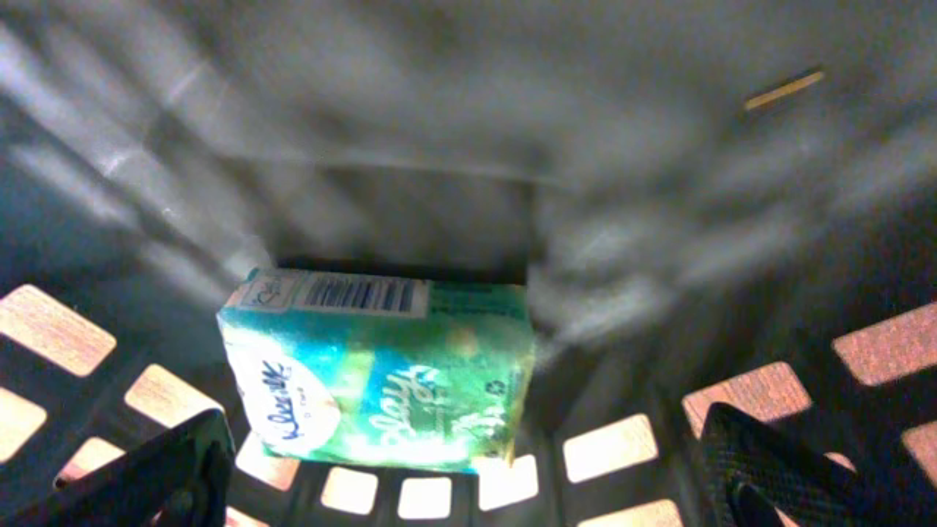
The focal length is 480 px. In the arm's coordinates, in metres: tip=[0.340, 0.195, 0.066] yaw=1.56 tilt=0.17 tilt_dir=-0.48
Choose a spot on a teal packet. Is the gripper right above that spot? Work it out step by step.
Teal packet: pixel (382, 360)
Going straight down, the gripper lands at: (474, 346)
Error right in the image ≈ -0.022 m
Error up in the image ≈ -0.003 m
Image right, in the arm's axes = (cos(yaw), sin(yaw)) = (cos(1.56), sin(1.56)) = (0.011, 1.000)
Image up, in the arm's axes = (-sin(yaw), cos(yaw)) = (-1.000, 0.011)
Move = error right * image right + error up * image up = -0.022 * (0.011, 1.000) + (-0.003) * (-1.000, 0.011) = (0.003, -0.022) m
Goal = tip + move = (0.340, 0.195) + (0.003, -0.022) = (0.343, 0.173) m
Distance to move = sqrt(0.003^2 + (-0.022)^2) = 0.022 m
Lined up (within 0.02 m)? 0.022 >= 0.02, so no
